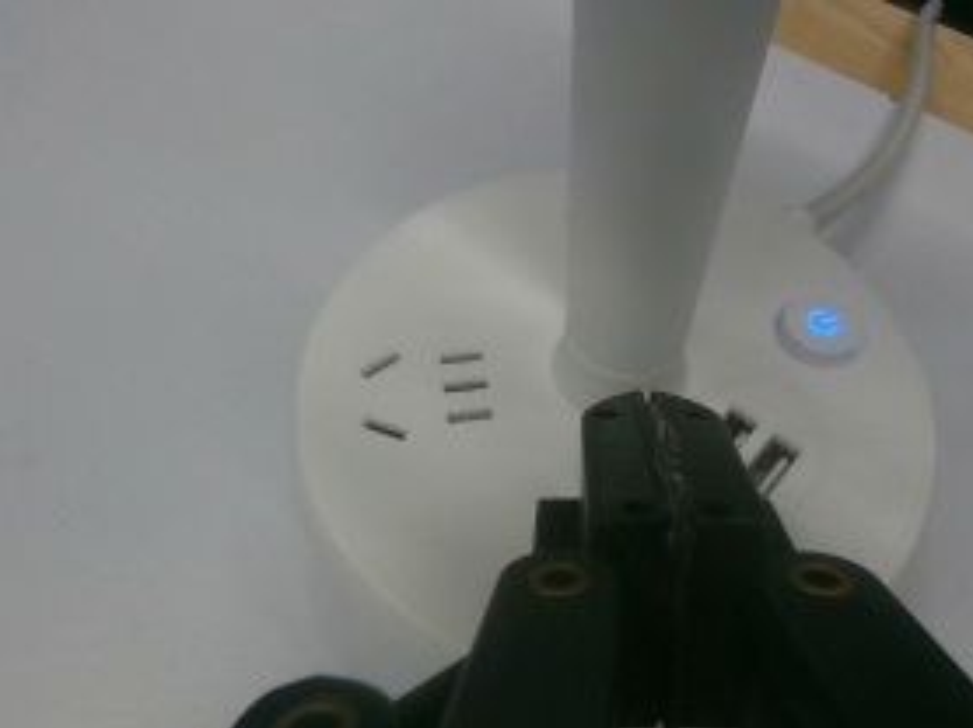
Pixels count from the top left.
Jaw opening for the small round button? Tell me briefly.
About 1.6 cm, judging by the image.

